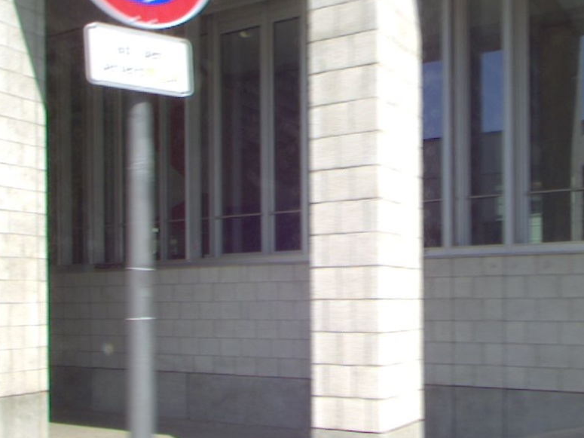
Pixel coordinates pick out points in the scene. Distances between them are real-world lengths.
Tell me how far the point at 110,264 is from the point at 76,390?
1671 mm

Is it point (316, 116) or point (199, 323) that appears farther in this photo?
point (199, 323)

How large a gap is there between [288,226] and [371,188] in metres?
5.03

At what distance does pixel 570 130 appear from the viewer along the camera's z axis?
9433mm

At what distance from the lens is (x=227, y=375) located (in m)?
8.30

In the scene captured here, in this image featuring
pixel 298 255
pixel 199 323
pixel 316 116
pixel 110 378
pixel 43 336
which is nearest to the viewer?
pixel 316 116

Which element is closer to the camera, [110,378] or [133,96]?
[133,96]

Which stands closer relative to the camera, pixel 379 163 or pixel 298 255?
pixel 379 163

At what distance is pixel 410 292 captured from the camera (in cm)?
483

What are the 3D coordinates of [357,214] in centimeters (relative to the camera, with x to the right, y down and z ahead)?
(41, -2, 464)

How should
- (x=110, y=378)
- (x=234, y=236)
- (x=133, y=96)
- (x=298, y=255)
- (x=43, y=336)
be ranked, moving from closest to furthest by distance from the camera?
(x=133, y=96), (x=43, y=336), (x=298, y=255), (x=110, y=378), (x=234, y=236)

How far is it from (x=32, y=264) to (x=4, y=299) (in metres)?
0.41

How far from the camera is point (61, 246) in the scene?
9.96 metres

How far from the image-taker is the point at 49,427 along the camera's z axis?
6975 millimetres

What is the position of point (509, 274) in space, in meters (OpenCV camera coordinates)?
(1.99, 0.49, 6.66)

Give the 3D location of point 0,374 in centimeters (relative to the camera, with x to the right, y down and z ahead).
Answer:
(-256, 132, 657)

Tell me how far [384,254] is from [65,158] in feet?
21.7

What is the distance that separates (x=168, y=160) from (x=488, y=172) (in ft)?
26.5

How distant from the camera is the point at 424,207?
497 cm

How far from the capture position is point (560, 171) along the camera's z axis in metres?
9.41

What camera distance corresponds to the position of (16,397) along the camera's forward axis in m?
6.68

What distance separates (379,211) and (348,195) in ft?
0.77

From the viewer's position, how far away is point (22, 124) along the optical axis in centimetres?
701
